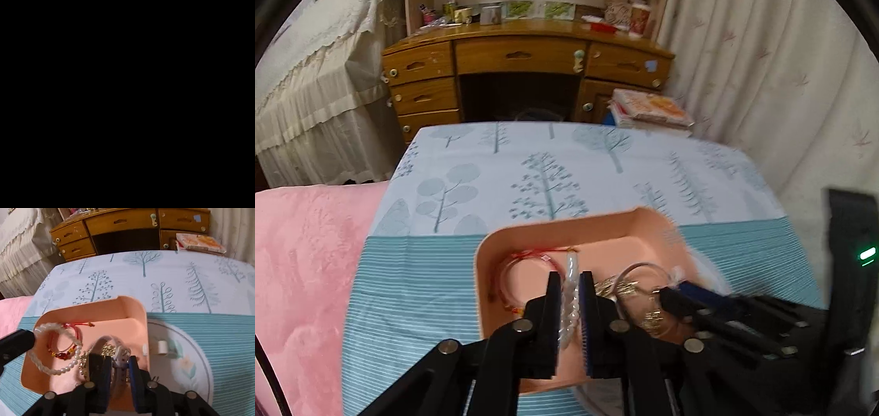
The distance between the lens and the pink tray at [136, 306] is 17 centimetres.
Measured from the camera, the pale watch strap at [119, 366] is 12 centimetres away.
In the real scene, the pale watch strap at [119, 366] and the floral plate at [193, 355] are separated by 10 centimetres, point to point.
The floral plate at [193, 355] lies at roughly 15 centimetres from the camera.
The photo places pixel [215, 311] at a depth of 18 centimetres.
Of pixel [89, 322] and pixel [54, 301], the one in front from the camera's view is pixel [89, 322].
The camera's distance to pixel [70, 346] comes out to 18 centimetres.
